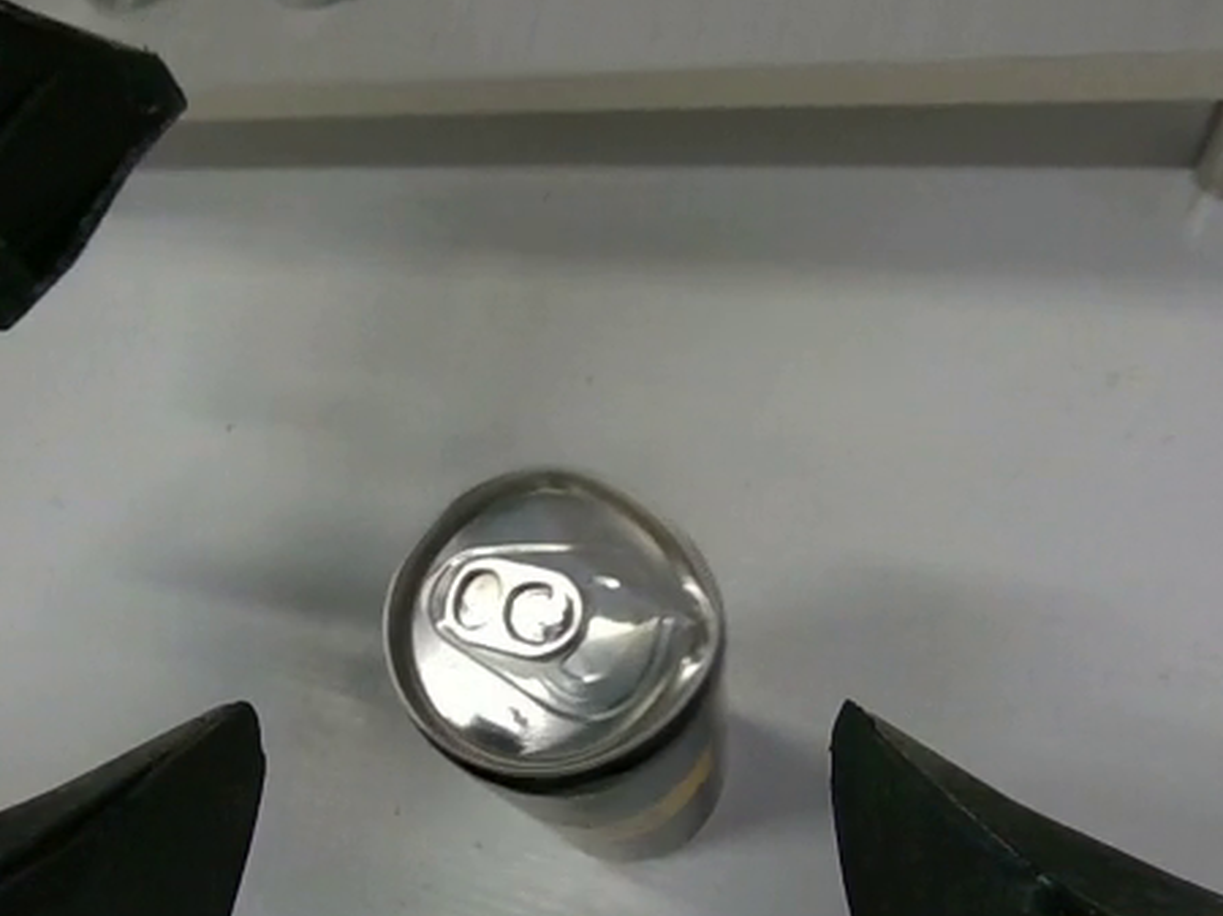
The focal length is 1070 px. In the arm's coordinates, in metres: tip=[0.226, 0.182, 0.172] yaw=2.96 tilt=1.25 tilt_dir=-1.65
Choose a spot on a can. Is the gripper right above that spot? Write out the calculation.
Can: at (553, 623)
Spot straight below the gripper: (594, 771)
Offset right in the image ~ -0.004 m
Offset up in the image ~ 0.024 m
Image right, in the arm's axes = (cos(yaw), sin(yaw)) = (cos(2.96), sin(2.96)) = (-0.984, 0.181)
Image up, in the arm's axes = (-sin(yaw), cos(yaw)) = (-0.181, -0.984)
Move = offset right * image right + offset up * image up = -0.004 * (-0.984, 0.181) + 0.024 * (-0.181, -0.984) = (0.000, -0.024) m
Goal = tip + move = (0.226, 0.182) + (0.000, -0.024) = (0.226, 0.158) m
Length of the move = sqrt(0.000**2 + (-0.024)**2) = 0.024 m
Lined up (within 0.02 m)? 0.024 >= 0.02, so no
